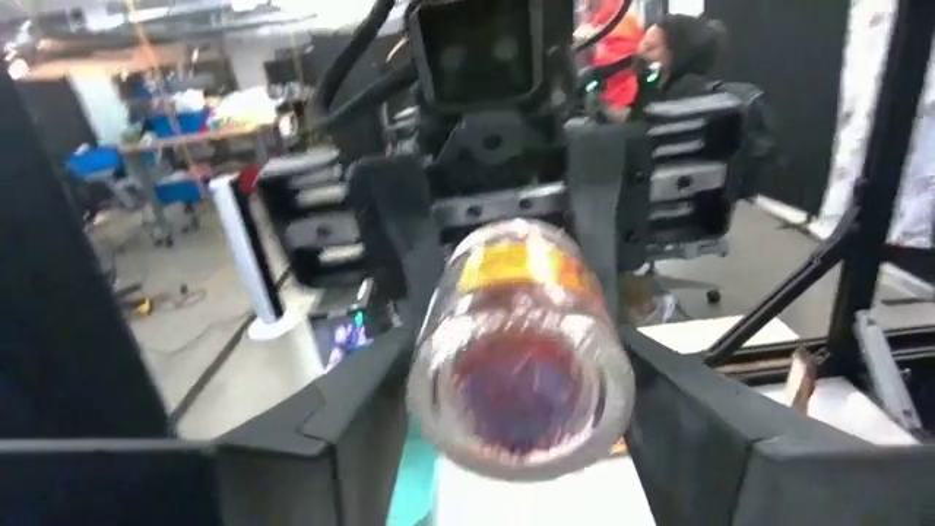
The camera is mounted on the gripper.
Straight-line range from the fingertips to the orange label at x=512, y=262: 0.029 metres.
